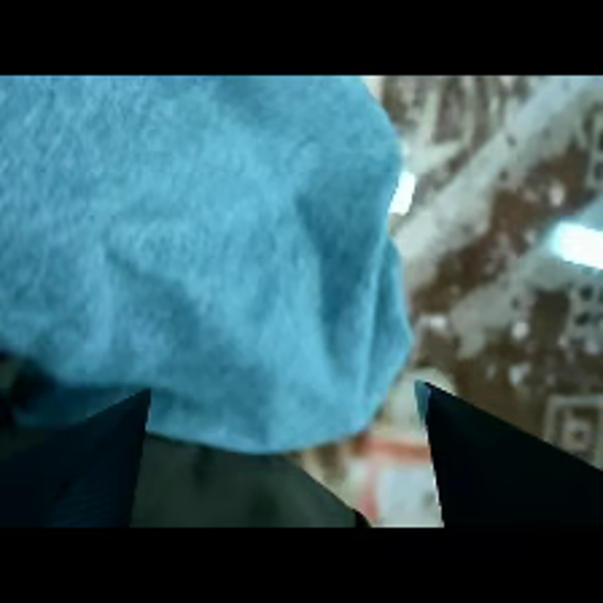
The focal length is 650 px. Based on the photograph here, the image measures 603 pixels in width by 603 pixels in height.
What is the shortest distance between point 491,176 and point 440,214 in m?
0.04

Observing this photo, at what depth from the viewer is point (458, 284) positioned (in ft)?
1.04

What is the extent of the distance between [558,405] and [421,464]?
9.7 centimetres

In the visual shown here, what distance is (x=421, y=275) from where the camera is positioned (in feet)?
1.00

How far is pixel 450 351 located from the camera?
32.2 cm

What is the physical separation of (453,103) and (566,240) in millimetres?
103

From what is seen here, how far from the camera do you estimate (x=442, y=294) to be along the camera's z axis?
0.31 m

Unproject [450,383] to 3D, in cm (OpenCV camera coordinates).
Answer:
(8.5, 3.6, 32.5)

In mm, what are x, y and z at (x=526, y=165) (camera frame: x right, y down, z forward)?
(122, -73, 322)

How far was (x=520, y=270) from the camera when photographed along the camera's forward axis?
33.2cm

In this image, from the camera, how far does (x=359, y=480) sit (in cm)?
30.9

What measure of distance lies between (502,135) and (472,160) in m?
0.02

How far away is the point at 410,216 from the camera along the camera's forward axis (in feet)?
0.98

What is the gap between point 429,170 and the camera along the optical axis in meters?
0.30

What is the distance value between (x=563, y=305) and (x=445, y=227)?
9.4 cm

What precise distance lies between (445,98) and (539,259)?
10.1 centimetres

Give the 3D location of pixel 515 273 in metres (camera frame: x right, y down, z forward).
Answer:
(0.120, -0.020, 0.331)

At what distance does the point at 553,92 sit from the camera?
1.054 ft
